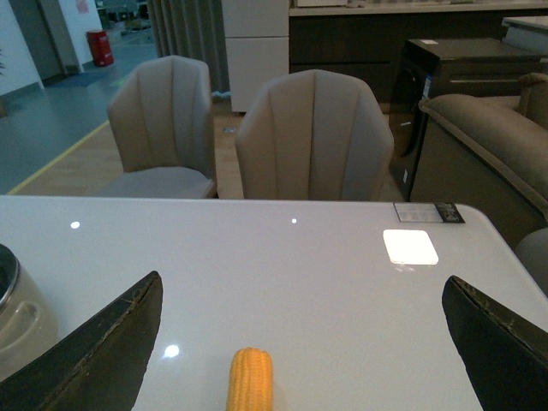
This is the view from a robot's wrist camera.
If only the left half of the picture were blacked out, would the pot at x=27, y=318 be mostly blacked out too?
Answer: yes
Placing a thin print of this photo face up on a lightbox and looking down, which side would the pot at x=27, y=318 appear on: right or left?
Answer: left
